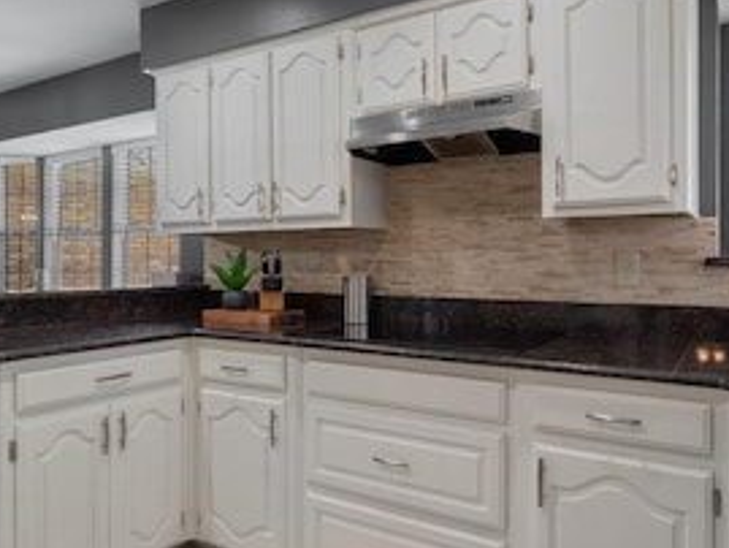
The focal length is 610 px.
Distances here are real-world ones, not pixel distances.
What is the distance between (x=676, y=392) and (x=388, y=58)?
1.53m

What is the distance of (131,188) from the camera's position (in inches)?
185

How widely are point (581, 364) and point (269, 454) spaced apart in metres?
1.21

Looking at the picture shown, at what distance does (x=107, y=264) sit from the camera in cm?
486

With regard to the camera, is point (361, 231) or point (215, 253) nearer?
point (361, 231)

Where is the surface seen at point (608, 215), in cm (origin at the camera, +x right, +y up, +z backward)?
(78, 19, -188)

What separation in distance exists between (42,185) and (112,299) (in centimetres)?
306

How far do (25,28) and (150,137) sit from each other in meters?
1.22

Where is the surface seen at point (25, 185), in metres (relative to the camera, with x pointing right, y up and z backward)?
(-2.87, 0.77, -5.35)

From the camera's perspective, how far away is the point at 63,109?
13.8 ft

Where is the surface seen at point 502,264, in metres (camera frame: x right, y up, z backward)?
(0.56, 0.04, -2.39)

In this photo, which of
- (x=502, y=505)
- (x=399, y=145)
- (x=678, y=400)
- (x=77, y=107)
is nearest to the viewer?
(x=678, y=400)

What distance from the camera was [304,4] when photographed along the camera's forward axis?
98.2 inches

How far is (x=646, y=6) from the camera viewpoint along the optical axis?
5.79ft

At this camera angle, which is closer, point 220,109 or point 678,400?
point 678,400

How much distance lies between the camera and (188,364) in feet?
8.06

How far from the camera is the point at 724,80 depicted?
2.13 m

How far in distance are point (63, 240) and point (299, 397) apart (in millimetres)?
3744

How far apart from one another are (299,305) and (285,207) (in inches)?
22.7

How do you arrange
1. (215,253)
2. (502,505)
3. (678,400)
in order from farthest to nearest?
(215,253) → (502,505) → (678,400)

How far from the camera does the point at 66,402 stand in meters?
2.06

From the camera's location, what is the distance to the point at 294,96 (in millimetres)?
2535

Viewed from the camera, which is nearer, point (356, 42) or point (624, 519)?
point (624, 519)
